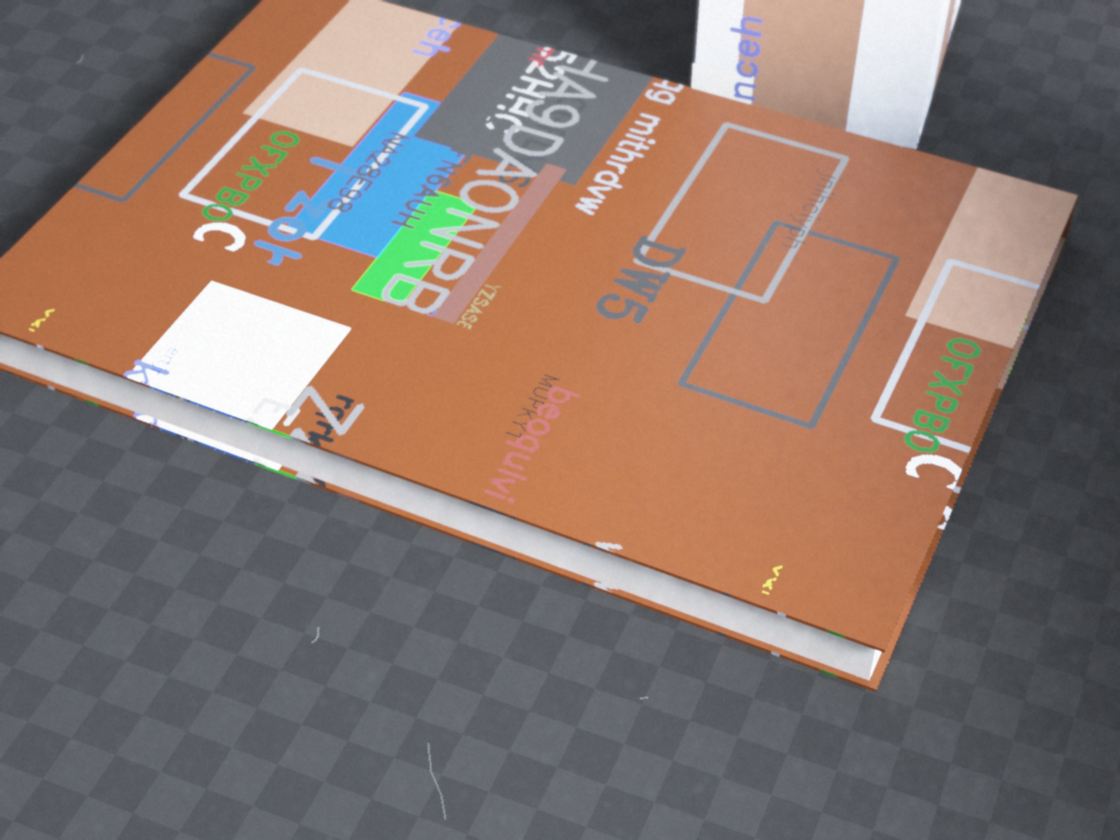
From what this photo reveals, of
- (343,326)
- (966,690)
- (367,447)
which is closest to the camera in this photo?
(966,690)

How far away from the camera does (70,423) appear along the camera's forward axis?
0.42 metres

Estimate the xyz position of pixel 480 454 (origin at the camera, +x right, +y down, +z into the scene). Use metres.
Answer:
(-0.017, 0.007, 0.396)

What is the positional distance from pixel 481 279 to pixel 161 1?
0.17 m

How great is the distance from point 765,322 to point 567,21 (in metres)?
0.15

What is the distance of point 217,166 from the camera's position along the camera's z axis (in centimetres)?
46.2

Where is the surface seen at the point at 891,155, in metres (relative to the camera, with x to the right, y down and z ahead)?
(0.084, -0.067, 0.467)

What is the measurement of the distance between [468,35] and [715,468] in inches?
6.60

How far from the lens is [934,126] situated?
499 mm

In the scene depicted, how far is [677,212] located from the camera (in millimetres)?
452

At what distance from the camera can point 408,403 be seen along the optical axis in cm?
40.6

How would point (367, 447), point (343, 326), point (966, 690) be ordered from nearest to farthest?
point (966, 690) → point (367, 447) → point (343, 326)

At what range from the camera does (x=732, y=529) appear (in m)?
0.38

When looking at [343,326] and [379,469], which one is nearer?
[379,469]

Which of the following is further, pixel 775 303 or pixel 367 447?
pixel 775 303

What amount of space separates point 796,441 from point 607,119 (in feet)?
0.39

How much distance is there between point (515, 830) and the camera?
349mm

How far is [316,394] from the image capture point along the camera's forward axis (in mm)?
408

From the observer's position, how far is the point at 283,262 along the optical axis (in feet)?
1.44

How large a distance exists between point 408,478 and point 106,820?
93mm

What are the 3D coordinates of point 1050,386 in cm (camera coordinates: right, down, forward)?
(11.4, -0.8, 43.1)

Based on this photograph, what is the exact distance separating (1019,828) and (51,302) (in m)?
0.24

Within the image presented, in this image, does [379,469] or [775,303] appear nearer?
[379,469]
